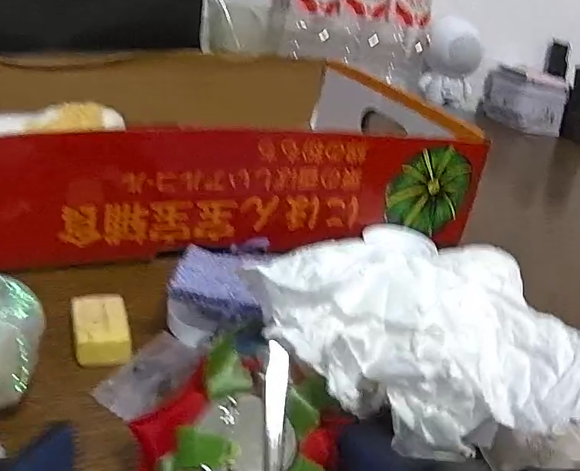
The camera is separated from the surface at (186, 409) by 14.6 centimetres.
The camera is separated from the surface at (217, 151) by 26.0 centimetres.
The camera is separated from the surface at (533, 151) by 64.6 centimetres.
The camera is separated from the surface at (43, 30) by 47.5 centimetres.
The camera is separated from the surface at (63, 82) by 42.2 centimetres.
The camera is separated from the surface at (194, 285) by 21.1 centimetres.
